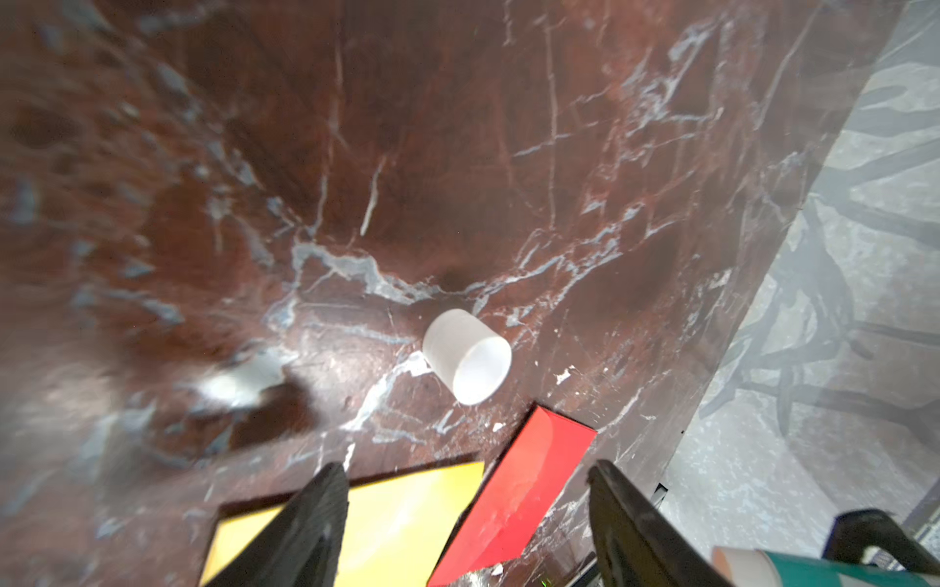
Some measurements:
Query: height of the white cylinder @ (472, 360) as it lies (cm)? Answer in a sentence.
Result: It's 2.4 centimetres tall.
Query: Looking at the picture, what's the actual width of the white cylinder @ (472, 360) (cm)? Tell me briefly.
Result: Around 3.0 centimetres, I'd say.
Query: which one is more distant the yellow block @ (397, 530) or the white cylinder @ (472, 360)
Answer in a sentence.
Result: I think the yellow block.
